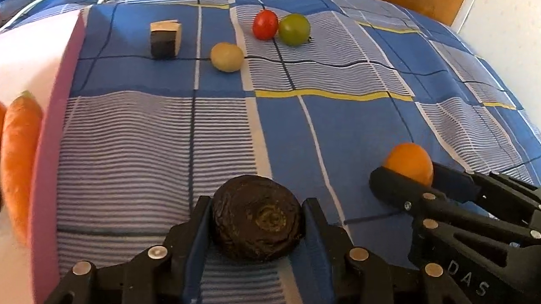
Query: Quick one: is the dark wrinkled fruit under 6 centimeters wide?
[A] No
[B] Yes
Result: [B]
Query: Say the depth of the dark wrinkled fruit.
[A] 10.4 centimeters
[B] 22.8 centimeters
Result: [A]
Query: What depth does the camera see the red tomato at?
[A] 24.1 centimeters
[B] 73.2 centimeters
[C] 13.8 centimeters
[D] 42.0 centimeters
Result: [A]
